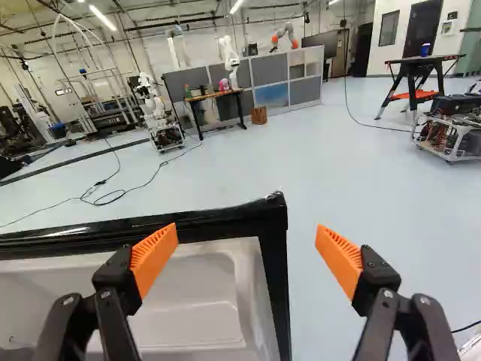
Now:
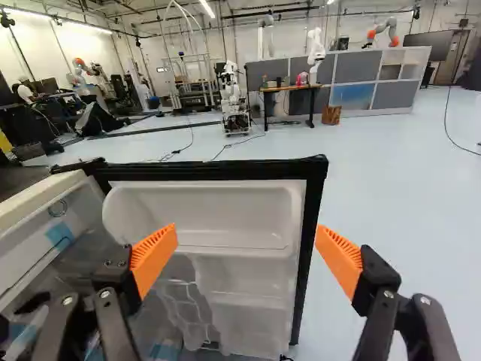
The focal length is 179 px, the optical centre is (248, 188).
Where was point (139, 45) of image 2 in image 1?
[27, 68]
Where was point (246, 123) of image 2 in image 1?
[179, 136]
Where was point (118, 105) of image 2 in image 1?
[11, 143]
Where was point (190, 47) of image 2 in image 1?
[93, 63]
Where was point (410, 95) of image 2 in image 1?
[317, 88]
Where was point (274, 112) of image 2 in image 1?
[205, 120]
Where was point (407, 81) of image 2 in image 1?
[312, 77]
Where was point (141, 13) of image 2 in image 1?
[22, 32]
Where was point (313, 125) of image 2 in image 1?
[245, 127]
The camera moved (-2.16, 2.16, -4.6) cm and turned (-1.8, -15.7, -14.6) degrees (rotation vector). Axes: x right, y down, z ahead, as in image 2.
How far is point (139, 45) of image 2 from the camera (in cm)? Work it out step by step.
In image 1: (27, 68)
Lens distortion: too large to triangulate
Depth ≈ 685.7 cm
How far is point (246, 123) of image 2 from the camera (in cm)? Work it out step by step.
In image 1: (179, 136)
Lens distortion: small
Without the rotation = (179, 136) rotated by (1.8, 15.7, 14.6) degrees = (245, 124)
Shift in x = 245 - 246 = -1 px, too small to triangulate
Depth ≈ 321.4 cm
